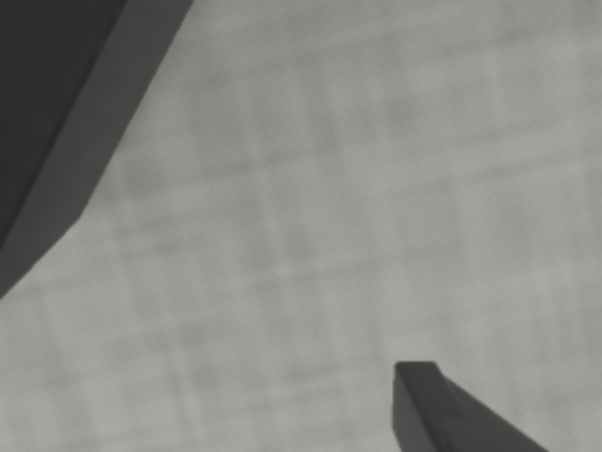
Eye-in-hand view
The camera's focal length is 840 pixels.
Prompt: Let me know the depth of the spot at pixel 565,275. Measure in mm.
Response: The spot at pixel 565,275 is at a depth of 197 millimetres.

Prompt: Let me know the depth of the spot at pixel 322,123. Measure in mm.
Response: The spot at pixel 322,123 is at a depth of 186 millimetres.

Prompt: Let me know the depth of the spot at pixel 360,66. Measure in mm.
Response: The spot at pixel 360,66 is at a depth of 184 millimetres.

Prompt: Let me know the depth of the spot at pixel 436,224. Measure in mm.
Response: The spot at pixel 436,224 is at a depth of 192 millimetres.

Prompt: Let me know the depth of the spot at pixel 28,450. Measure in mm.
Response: The spot at pixel 28,450 is at a depth of 200 millimetres.

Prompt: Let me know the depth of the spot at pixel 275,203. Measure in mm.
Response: The spot at pixel 275,203 is at a depth of 189 millimetres.

